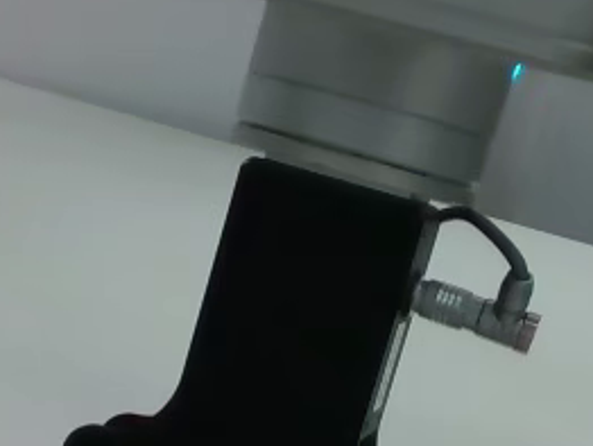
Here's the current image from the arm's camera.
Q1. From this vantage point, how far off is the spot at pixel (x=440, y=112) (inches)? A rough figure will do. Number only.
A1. 10

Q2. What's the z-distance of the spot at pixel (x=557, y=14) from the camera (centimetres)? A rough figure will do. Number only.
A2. 23

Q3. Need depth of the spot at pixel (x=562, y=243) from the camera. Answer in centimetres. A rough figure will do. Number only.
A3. 76

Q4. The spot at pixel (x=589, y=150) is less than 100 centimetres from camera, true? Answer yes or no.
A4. Yes

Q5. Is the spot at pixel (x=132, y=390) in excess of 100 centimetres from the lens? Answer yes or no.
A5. No

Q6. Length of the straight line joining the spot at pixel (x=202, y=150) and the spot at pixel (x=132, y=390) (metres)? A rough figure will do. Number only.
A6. 0.29

